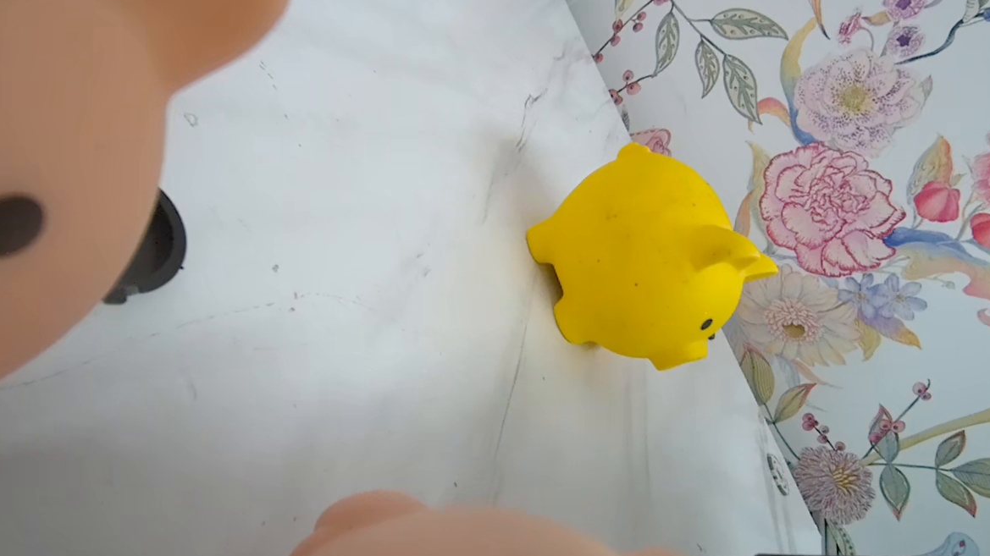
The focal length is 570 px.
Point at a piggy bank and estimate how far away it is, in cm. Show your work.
Location: (644, 250)
Opposite edges: (567, 339), (719, 199)
Size in pixels = √((719 − 567)² + (339 − 199)²) = 207 px
Actual size ≈ 11.0 cm
Depth = focal length × actual size / size in pixels = 570 × 11.0 / 207 = 30.3 cm
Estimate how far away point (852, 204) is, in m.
0.658
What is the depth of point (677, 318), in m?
0.297
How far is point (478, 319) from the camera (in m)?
0.271
